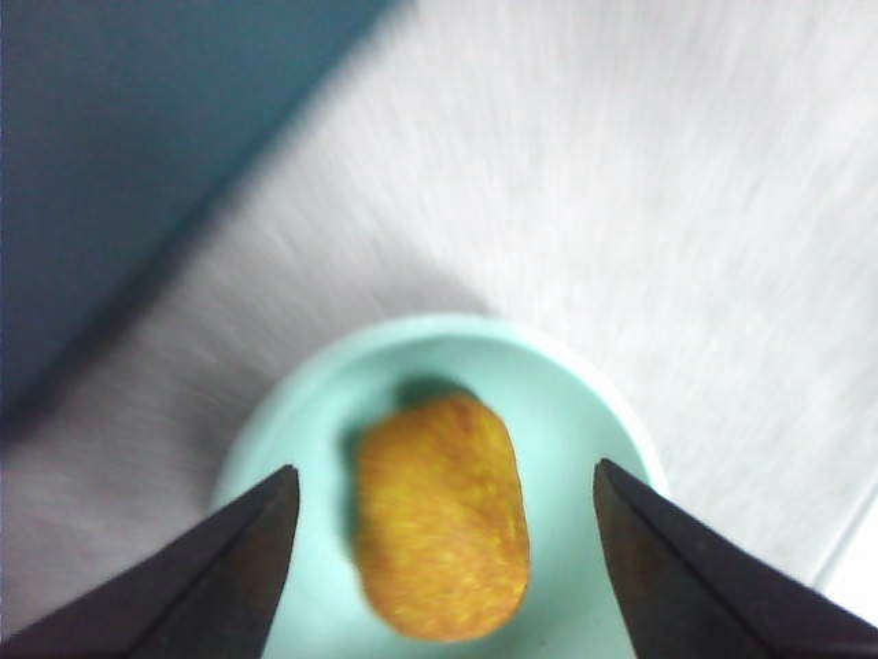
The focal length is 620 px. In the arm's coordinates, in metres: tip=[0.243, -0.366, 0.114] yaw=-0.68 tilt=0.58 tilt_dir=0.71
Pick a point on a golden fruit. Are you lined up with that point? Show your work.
Golden fruit: pixel (442, 534)
Going straight down, the gripper lands at: (431, 476)
Error right in the image ≈ 0.003 m
Error up in the image ≈ -0.015 m
Image right, in the arm's axes = (cos(yaw), sin(yaw)) = (cos(-0.68), sin(-0.68)) = (0.778, -0.629)
Image up, in the arm's axes = (-sin(yaw), cos(yaw)) = (0.629, 0.778)
Move = error right · image right + error up · image up = 0.003 · (0.778, -0.629) + (-0.015) · (0.629, 0.778) = (-0.007, -0.014) m
Goal = tip + move = (0.243, -0.366) + (-0.007, -0.014) = (0.236, -0.380) m
Distance to move = √((-0.007)² + (-0.014)²) = 0.016 m
Lined up (within 0.02 m)? 0.016 < 0.02, so yes
